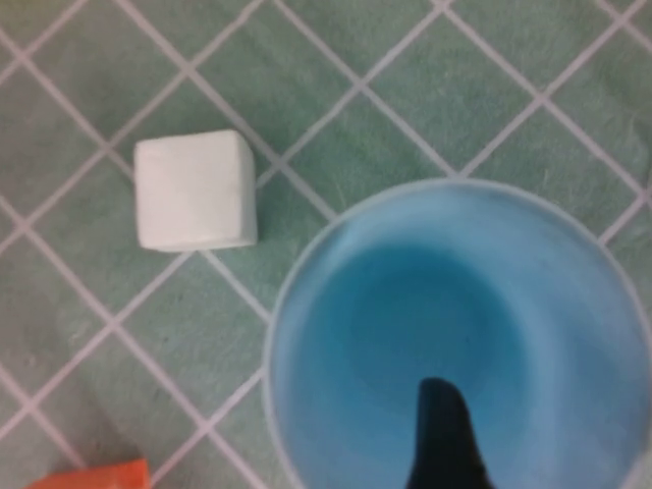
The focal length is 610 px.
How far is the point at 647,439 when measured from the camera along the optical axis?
20.6 cm

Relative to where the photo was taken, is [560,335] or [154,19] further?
[154,19]

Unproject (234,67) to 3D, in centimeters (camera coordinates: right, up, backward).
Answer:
(-3.1, 6.9, -22.9)

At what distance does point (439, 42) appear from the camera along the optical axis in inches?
8.93

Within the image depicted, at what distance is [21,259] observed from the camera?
22.6 centimetres

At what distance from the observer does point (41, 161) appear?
9.02 inches

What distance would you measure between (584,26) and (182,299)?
0.175 m

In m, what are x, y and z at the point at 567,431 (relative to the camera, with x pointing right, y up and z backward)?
(0.082, -0.059, -0.204)

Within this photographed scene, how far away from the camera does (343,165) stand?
8.81 inches

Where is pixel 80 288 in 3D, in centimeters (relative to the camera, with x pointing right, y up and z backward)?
(-8.6, -1.3, -22.3)

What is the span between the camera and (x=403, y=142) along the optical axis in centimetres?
22.3

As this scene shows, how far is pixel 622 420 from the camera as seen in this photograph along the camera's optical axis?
204 mm

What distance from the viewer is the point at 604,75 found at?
223 mm

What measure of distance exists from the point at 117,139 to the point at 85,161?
1.4 centimetres

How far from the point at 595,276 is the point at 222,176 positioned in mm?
130

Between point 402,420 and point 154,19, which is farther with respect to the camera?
point 154,19

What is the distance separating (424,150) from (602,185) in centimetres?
6.3

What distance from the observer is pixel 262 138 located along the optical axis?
0.742 ft

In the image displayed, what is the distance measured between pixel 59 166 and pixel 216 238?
2.98 inches

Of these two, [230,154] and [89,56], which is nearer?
[230,154]

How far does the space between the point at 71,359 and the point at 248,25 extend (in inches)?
5.42
